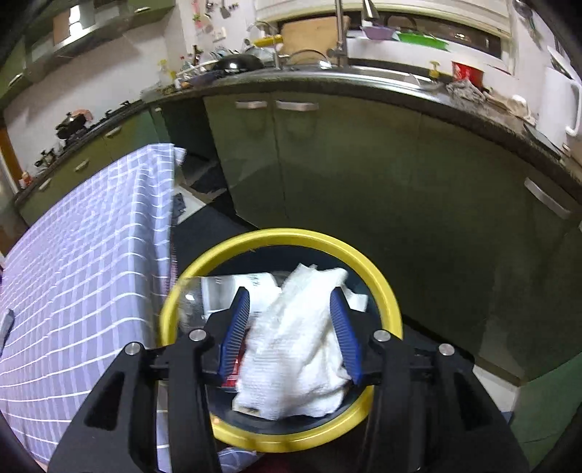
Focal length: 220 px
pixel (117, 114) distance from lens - 1111 millimeters.
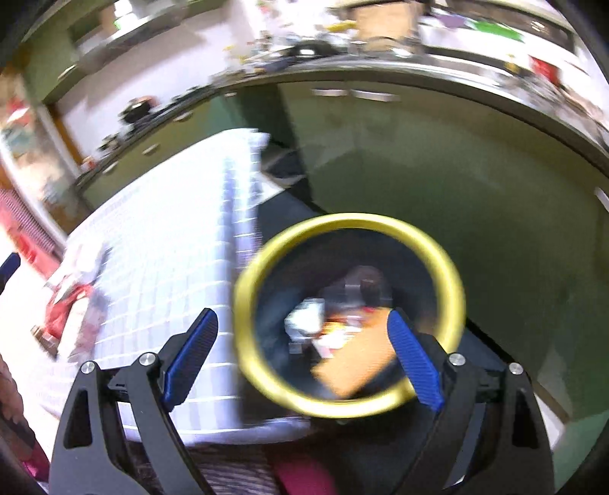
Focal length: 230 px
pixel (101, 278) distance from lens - 290 millimeters.
